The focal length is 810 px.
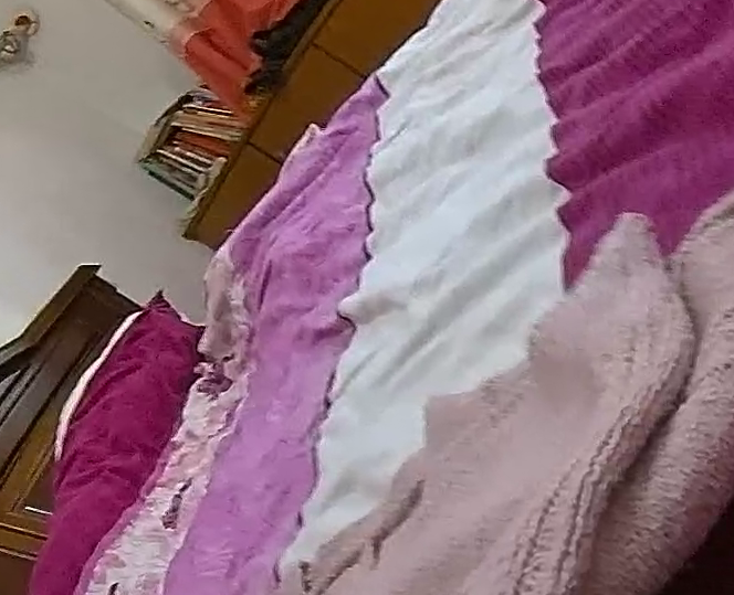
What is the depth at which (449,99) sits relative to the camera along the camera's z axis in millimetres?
829

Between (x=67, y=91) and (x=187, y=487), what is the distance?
228.8 cm

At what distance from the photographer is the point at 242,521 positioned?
744 mm

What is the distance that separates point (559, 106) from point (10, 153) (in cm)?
249.5

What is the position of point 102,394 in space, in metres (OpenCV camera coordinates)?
(-0.508, 0.168, 1.516)

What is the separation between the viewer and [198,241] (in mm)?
2830

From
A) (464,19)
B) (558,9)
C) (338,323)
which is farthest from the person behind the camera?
(464,19)

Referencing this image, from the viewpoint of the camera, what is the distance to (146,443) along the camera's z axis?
138.9 cm

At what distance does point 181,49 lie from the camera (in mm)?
2702

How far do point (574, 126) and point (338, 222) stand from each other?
540mm

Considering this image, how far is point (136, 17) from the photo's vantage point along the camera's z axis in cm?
270.4

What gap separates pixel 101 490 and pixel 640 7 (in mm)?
1117

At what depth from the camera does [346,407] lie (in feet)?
1.970

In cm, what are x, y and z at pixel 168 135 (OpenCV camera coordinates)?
(-72.3, -59.2, 289.2)

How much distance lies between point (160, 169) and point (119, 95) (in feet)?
1.163

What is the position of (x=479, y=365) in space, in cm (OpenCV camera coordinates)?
(5.3, 3.2, 39.0)

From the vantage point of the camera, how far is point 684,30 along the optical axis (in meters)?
0.393

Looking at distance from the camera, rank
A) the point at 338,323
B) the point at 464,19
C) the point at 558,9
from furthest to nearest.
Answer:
the point at 464,19 → the point at 338,323 → the point at 558,9

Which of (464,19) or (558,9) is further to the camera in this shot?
(464,19)

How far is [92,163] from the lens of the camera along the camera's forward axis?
282.6 cm

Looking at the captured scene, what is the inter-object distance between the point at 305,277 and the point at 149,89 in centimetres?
218.5

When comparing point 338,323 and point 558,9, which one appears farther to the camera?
point 338,323
